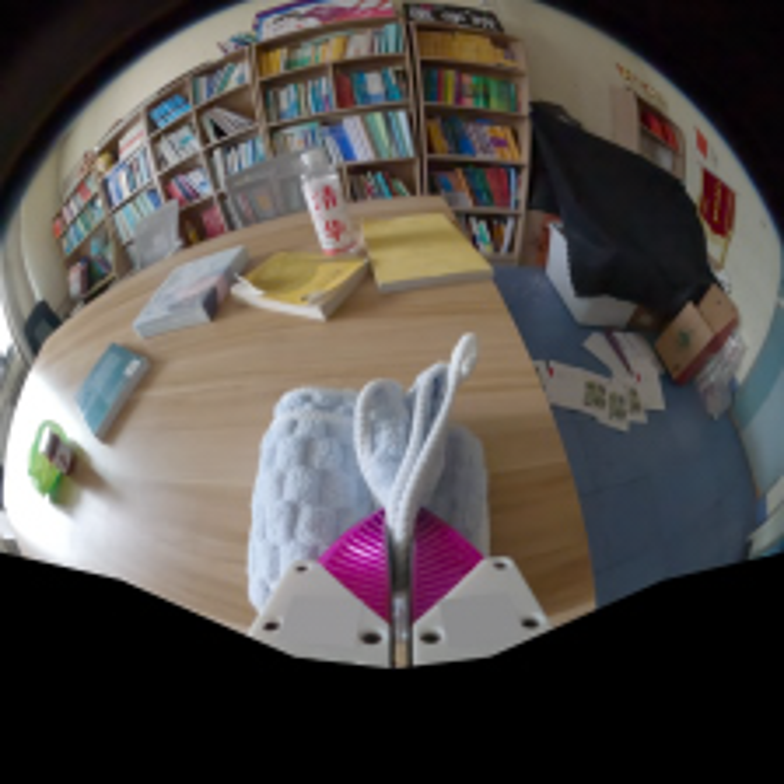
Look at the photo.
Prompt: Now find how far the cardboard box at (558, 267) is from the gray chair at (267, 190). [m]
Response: 1.571

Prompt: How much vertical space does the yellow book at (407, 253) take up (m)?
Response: 0.018

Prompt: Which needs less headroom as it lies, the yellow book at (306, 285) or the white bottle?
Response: yellow book

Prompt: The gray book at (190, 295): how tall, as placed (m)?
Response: 0.044

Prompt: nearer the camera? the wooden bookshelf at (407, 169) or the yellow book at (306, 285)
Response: yellow book

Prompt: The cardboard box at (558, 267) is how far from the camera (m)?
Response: 1.487

